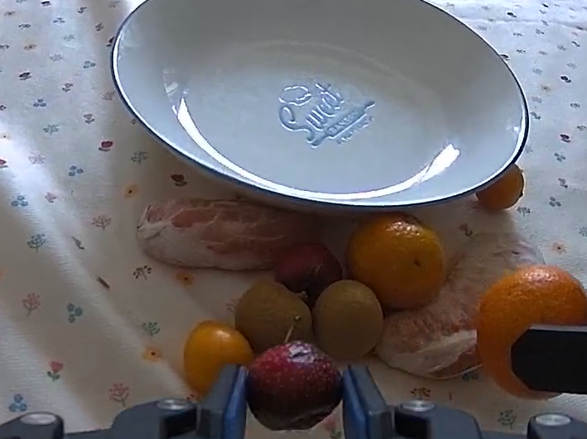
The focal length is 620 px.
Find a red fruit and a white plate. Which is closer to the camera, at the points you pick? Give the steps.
Red fruit: at (306, 268), depth ≈ 22.6 cm
White plate: at (325, 89), depth ≈ 32.7 cm
Compare the depths: 22.6 < 32.7
Closer: red fruit
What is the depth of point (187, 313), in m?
0.228
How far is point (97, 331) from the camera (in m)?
0.211
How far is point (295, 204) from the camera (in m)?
0.234
